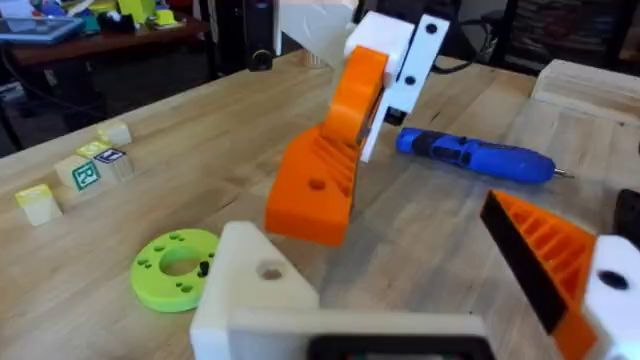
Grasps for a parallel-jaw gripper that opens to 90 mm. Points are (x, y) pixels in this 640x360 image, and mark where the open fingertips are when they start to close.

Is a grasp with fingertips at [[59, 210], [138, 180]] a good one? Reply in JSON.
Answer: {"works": false, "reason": "misses"}

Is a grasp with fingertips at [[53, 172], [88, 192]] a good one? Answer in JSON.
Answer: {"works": true}

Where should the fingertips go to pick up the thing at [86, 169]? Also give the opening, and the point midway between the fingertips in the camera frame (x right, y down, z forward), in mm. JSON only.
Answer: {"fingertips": [[57, 184], [131, 162]], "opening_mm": 90, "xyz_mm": [-294, -15, 484]}

